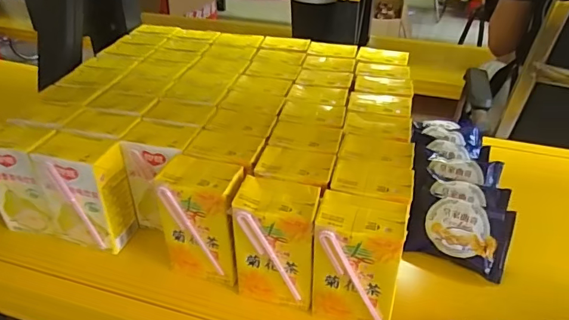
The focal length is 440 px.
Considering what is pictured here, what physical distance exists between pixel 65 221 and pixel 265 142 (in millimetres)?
207

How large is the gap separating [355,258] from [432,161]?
20.6 cm

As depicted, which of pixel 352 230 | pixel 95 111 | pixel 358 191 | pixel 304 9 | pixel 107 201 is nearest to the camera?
pixel 352 230

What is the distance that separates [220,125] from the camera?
0.428 meters

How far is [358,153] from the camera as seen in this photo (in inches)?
15.20

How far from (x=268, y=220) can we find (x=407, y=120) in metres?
0.185

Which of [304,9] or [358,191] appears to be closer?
[358,191]

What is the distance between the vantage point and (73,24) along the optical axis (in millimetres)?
563

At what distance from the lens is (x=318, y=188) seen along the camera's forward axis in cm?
34.9

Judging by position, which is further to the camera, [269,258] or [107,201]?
[107,201]

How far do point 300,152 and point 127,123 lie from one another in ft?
0.563

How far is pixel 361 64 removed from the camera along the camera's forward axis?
551mm

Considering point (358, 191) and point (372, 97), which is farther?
point (372, 97)

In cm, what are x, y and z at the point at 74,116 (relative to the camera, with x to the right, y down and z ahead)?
(-20.9, -4.3, 44.0)

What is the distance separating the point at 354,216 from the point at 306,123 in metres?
0.137

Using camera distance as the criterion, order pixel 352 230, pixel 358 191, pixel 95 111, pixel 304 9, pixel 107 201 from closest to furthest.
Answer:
pixel 352 230 < pixel 358 191 < pixel 107 201 < pixel 95 111 < pixel 304 9

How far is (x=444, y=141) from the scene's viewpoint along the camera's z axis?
513 millimetres

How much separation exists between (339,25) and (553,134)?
2.688 ft

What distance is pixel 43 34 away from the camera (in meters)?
0.580

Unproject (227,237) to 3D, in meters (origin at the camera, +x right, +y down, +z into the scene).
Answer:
(-0.047, 0.065, 0.367)

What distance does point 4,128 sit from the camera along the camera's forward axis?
1.383ft

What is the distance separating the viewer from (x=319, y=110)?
1.483 feet

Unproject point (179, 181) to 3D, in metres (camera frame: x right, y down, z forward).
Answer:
(-0.085, 0.018, 0.355)
